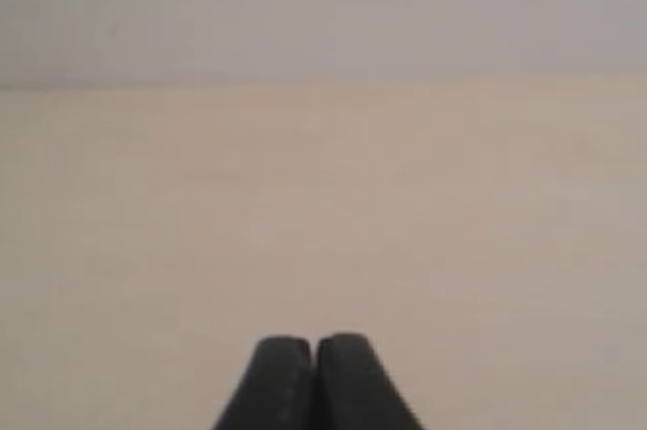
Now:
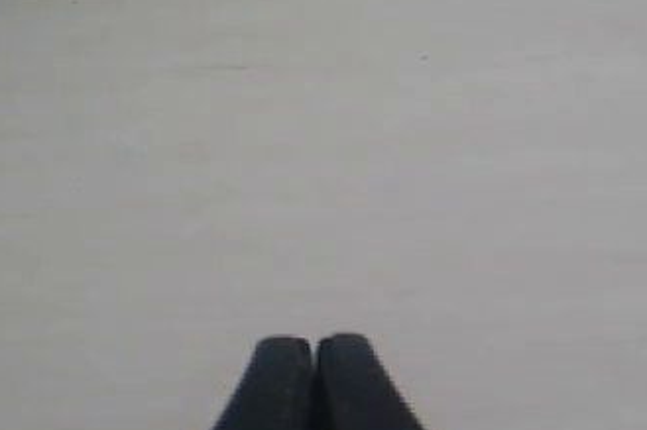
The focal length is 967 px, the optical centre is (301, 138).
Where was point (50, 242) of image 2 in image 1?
[27, 357]
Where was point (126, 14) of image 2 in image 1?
[112, 124]
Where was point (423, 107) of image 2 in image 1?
[398, 231]
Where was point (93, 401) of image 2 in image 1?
out of view
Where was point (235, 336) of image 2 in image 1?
out of view
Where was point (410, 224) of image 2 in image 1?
[382, 352]
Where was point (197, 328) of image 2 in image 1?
out of view
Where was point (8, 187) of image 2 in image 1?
out of view
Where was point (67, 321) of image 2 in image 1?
out of view
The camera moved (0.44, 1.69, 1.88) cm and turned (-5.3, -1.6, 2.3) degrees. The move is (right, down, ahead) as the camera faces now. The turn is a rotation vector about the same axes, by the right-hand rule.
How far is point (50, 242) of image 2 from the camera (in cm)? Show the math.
Match in image 1: (27, 357)
Lens distortion: small
Without the rotation = (27, 357) rotated by (5.3, 1.6, -2.3) degrees = (67, 273)
Disparity in y = 273 - 242 = 31 px
Pixels from centre = 273 - 138 = 135 px
Depth = (focal length * move down - pixels from centre * move ahead) / disparity = (967 * 1.69 - 135 * 1.88) / 31 = (1634.23 - 253.8) / 31 = 1380.43 / 31 = 44.5 cm
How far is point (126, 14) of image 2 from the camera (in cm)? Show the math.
Match in image 1: (112, 124)
Lens distortion: small
Without the rotation = (112, 124) rotated by (5.3, 1.6, -2.3) degrees = (137, 42)
Disparity in y = 42 - 14 = 28 px
Pixels from centre = 42 - 138 = -96 px
Depth = (focal length * move down - pixels from centre * move ahead) / disparity = (967 * 1.69 - (-96) * 1.88) / 28 = (1634.23 - (-180.48)) / 28 = 1814.71 / 28 = 64.8 cm
